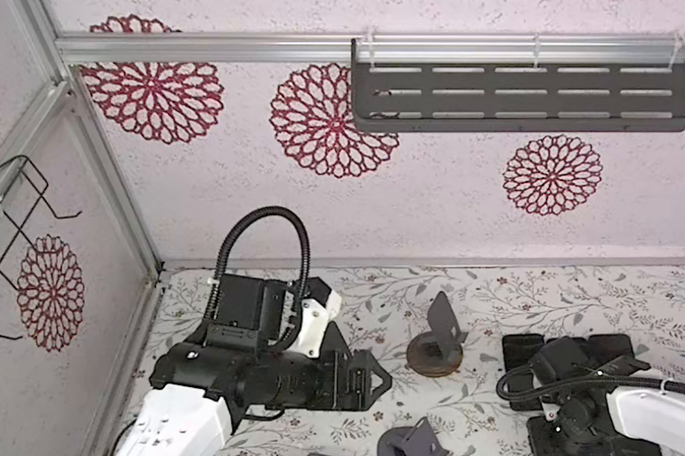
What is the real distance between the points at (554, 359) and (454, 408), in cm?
28.7
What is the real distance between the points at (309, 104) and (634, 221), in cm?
61.3
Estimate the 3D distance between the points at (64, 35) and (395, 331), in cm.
65.1
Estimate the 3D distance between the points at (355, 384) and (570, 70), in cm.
59.9
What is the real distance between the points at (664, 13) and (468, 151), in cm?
35.3
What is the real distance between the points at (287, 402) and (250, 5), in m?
0.57
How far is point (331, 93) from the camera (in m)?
1.02
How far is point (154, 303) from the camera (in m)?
1.21
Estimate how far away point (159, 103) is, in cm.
103.3
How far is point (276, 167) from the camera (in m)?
1.12
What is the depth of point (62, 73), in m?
0.95
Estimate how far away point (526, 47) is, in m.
0.94
